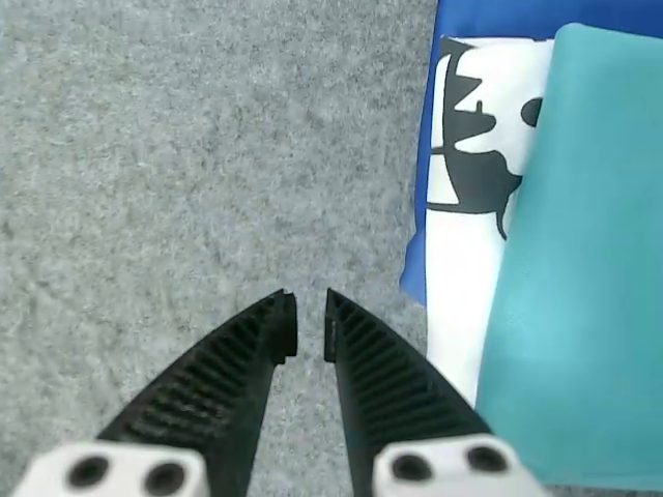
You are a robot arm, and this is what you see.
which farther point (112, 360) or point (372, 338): point (112, 360)
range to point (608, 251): 145 mm
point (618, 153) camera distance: 140 mm
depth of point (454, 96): 159 mm
